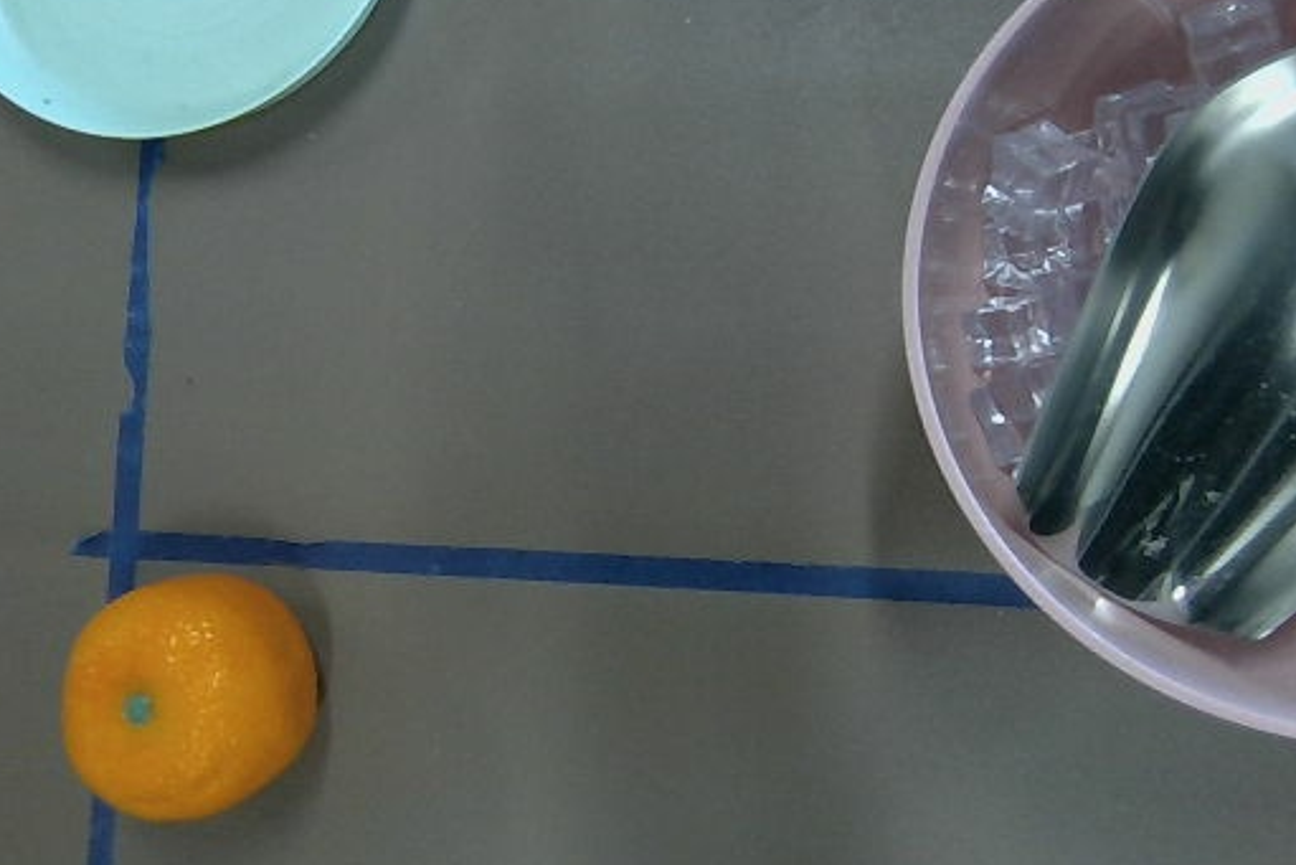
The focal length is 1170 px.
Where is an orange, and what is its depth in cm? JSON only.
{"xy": [188, 683], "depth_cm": 34.4}
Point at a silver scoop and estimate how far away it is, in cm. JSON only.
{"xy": [1249, 419], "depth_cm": 28.3}
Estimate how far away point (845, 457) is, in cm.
37.2
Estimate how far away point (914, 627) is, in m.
0.364
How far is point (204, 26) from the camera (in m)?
0.414
